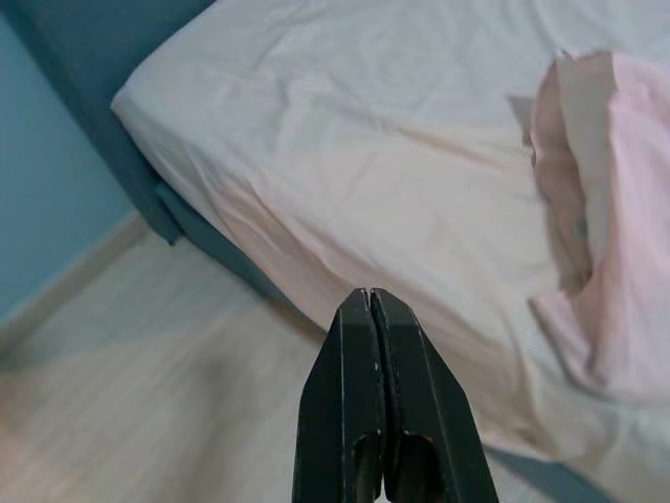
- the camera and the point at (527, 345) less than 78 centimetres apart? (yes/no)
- yes
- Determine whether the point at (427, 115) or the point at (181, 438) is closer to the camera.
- the point at (427, 115)
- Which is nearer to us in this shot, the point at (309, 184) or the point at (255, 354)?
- the point at (309, 184)
